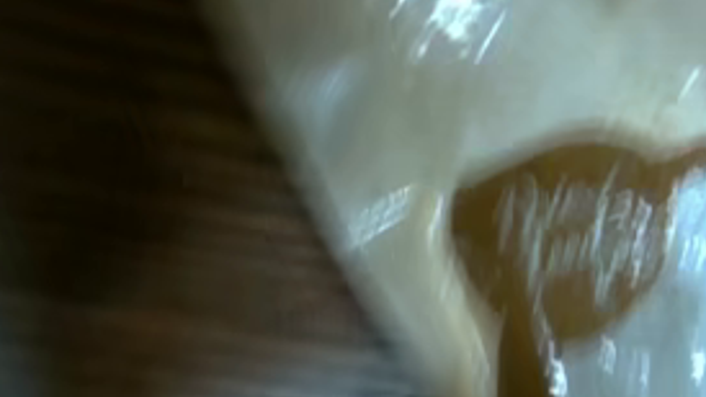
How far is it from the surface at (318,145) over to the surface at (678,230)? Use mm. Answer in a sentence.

They're about 44mm apart.

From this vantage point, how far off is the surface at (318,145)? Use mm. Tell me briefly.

Close to 88mm.

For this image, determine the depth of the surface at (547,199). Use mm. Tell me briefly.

95mm from the camera.

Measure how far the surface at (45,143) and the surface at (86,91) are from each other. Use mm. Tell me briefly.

Roughly 7mm in a straight line.

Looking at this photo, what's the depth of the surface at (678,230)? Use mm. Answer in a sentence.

It's roughly 97mm from the lens.

